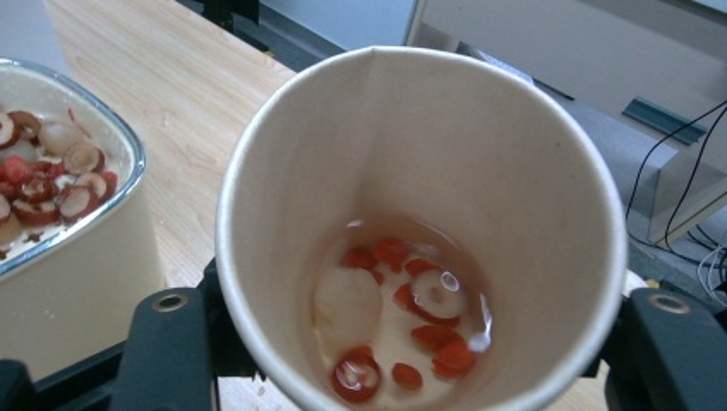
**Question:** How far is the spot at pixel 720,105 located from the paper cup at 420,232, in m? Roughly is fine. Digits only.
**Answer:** 1.38

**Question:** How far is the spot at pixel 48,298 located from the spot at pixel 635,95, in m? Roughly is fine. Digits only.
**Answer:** 1.46

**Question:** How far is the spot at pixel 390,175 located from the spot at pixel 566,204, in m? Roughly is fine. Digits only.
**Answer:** 0.07

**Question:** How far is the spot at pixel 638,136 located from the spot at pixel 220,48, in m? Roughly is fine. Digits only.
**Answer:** 2.10

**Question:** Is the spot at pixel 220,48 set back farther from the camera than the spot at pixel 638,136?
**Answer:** no

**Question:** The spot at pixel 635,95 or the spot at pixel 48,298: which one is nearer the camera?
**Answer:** spot at pixel 48,298

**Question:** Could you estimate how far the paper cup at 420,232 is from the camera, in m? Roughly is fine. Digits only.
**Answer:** 0.16

